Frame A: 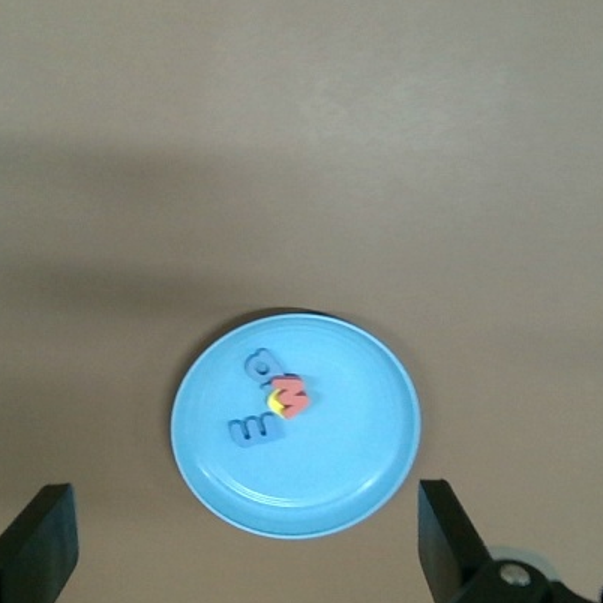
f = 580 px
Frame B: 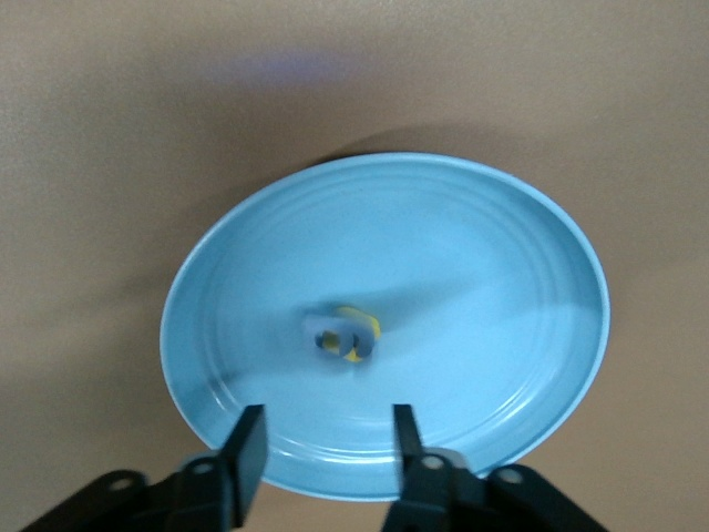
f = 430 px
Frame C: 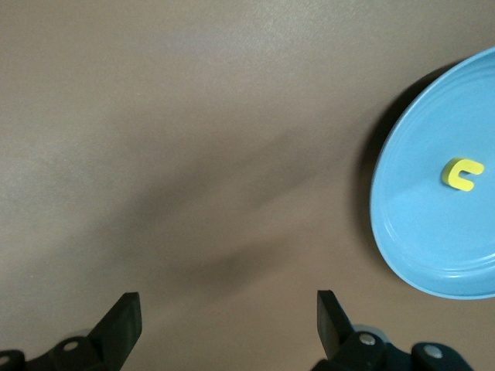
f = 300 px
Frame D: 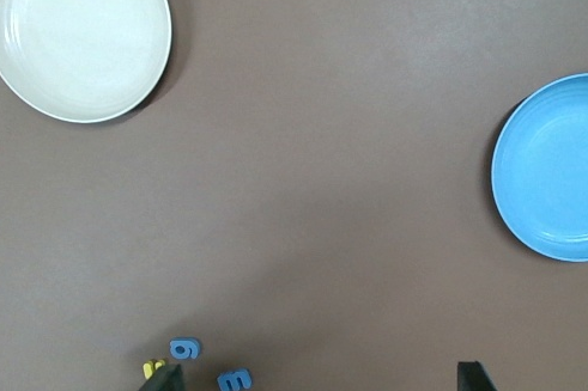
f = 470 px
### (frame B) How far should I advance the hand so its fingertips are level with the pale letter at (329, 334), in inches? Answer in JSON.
{"result_in": 1.6}

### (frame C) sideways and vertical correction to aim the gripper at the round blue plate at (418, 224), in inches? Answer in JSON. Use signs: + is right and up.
{"right_in": 5.9, "up_in": 0.7}

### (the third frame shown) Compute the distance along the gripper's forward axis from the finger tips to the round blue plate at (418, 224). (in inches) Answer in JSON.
{"result_in": 3.3}

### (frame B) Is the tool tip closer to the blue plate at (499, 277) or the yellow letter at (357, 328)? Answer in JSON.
{"result": "yellow letter"}

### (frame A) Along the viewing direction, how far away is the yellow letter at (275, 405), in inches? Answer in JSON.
{"result_in": 18.5}

